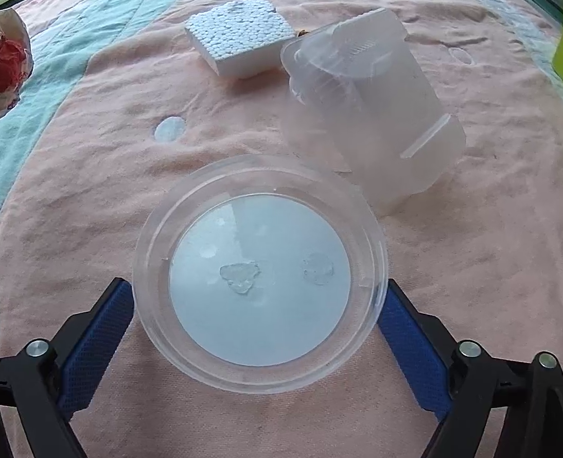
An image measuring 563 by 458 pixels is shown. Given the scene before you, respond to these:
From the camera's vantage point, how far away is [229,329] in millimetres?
117

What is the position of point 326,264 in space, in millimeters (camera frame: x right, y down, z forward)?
(18, 14, 129)

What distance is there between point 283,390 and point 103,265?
0.09 metres

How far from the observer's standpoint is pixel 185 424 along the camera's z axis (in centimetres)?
10.0

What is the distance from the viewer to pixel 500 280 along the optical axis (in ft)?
0.40

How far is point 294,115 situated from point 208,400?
144mm

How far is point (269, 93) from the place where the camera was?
0.573ft

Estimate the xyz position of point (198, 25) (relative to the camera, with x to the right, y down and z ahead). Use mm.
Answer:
(-52, -131, 170)

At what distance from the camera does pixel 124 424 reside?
0.10 m

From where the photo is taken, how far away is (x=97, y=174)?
15.1 cm

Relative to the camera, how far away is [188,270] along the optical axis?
0.13m

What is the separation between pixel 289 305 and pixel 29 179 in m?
0.17

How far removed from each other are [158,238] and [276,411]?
8.8cm

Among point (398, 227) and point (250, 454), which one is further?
point (398, 227)

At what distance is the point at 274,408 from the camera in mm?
104

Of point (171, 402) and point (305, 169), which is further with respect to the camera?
point (305, 169)

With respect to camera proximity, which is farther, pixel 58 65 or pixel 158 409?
pixel 58 65
